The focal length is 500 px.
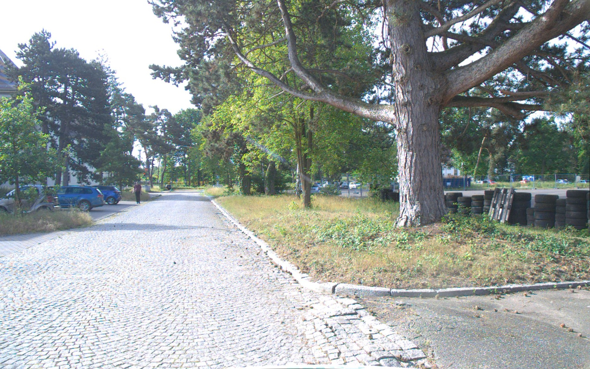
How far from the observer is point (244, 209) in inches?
966

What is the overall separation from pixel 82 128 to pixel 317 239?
172ft

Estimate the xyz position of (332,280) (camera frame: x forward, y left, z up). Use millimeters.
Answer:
(7208, -475, -1373)

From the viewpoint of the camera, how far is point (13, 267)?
930 centimetres

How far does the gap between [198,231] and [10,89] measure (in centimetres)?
5291

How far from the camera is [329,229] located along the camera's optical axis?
1274cm

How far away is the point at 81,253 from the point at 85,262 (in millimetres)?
1313

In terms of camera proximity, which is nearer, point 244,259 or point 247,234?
point 244,259

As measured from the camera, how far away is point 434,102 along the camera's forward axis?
10.4 m

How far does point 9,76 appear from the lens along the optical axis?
53.9 meters

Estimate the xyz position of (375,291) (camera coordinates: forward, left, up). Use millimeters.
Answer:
(6603, -1011, -1394)

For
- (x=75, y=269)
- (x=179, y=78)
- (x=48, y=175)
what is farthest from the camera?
(x=179, y=78)

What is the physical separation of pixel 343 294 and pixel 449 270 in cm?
166

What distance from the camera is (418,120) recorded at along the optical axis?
10.4 m

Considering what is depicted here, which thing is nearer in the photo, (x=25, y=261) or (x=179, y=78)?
(x=25, y=261)

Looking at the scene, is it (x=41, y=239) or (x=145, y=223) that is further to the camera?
(x=145, y=223)

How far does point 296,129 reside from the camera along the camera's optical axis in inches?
856

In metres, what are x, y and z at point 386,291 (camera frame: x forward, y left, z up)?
(6.56, -1.15, -1.39)

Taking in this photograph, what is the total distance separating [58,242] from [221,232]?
4.69 m

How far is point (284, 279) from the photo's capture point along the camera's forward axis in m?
7.92

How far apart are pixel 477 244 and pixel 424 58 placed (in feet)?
13.2

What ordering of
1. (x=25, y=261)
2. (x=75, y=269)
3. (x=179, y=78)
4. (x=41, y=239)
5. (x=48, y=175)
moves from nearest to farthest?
(x=75, y=269)
(x=25, y=261)
(x=41, y=239)
(x=48, y=175)
(x=179, y=78)

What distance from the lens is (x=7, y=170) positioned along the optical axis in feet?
65.4
